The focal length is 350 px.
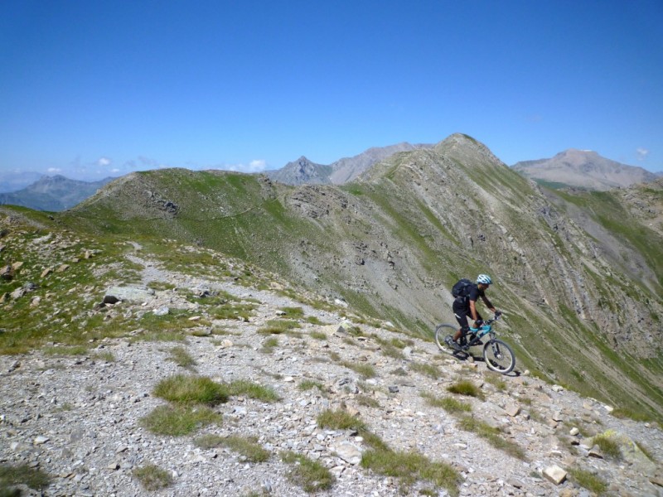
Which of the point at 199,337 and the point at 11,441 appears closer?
the point at 11,441

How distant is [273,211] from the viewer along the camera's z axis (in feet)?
252

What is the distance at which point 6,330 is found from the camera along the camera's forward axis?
1906cm

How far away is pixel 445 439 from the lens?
9.23 m

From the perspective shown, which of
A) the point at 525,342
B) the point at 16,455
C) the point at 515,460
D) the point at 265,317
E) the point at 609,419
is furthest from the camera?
the point at 525,342

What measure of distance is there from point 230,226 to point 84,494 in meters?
62.0

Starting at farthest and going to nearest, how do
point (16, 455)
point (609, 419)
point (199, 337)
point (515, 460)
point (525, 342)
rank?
point (525, 342)
point (199, 337)
point (609, 419)
point (515, 460)
point (16, 455)

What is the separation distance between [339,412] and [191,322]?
1044 centimetres

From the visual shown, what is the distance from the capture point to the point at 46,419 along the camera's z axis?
313 inches

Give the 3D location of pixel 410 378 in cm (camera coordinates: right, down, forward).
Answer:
(294, 482, 1305)

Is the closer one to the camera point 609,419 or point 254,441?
point 254,441

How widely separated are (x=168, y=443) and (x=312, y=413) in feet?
11.7

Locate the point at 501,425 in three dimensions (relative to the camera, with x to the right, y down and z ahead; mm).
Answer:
(4953, 5146, 10211)

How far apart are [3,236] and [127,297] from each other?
20.9 meters

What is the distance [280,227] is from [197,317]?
55.5 meters

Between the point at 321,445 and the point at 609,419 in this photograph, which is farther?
the point at 609,419

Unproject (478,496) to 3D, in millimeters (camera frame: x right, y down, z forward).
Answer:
(3029, 5112, 7230)

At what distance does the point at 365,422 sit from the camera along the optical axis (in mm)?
9562

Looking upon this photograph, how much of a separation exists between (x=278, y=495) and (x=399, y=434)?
3.86m

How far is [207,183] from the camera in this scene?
7550 centimetres

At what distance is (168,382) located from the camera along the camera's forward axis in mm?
9922

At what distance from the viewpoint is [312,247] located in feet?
235

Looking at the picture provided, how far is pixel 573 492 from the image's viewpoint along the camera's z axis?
767 centimetres
